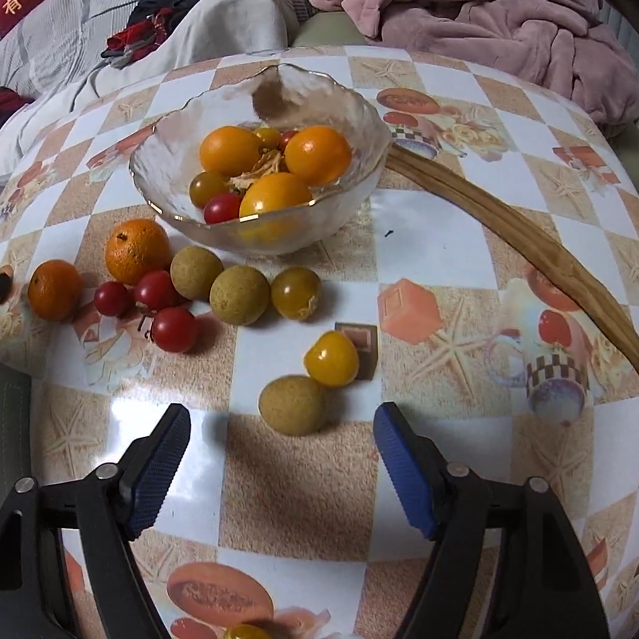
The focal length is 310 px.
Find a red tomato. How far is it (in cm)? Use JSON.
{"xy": [175, 329], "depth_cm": 13.1}
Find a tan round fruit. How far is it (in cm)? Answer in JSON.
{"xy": [194, 267], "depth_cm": 13.5}
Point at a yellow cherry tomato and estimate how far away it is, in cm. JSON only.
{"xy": [332, 361], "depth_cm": 11.5}
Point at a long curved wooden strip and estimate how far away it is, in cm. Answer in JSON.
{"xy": [521, 234], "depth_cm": 12.9}
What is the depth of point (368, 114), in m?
0.126
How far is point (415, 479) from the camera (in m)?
0.074
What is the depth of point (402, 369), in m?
0.127
